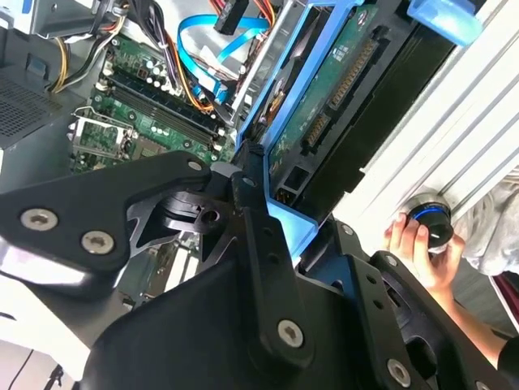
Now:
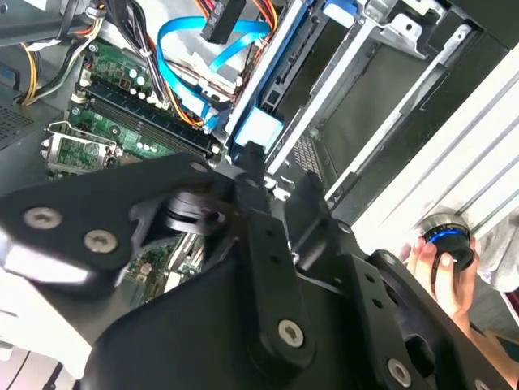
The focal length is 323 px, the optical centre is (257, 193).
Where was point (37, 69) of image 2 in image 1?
[67, 60]
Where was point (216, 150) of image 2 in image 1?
[222, 133]
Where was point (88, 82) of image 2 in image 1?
[111, 72]
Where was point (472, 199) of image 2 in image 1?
[453, 179]
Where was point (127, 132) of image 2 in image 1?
[143, 117]
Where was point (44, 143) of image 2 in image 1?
[70, 126]
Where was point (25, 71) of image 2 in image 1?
[56, 63]
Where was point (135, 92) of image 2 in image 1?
[151, 80]
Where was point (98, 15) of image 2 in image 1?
[122, 14]
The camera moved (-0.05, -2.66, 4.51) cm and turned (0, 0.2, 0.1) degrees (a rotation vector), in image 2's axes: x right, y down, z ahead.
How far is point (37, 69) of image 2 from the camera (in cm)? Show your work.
In image 1: (67, 60)
Lens distortion: small
Without the rotation = (67, 60) rotated by (0, -0.2, -0.1) degrees = (65, 60)
Disparity in x = 65 − 37 = 28 px
Pixels from centre = 65 − 257 = -192 px
Depth = (focal length × move right − pixels from centre × move ahead) ÷ disparity = (323 × (-0.05) − (-192) × 4.51) ÷ 28 = (-16.15 − (-865.92)) ÷ 28 = 849.77 ÷ 28 = 30.3 cm
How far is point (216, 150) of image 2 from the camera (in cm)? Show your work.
In image 1: (222, 133)
Lens distortion: small
Without the rotation = (222, 133) rotated by (0, -0.2, -0.1) degrees = (221, 133)
Disparity in y = 133 − 150 = -17 px
Pixels from centre = 133 − 193 = -60 px
Depth = (focal length × move down − pixels from centre × move ahead) ÷ disparity = (323 × (-2.66) − (-60) × 4.51) ÷ (-17) = (-859.18 − (-270.6)) ÷ (-17) = -588.58 ÷ (-17) = 34.6 cm
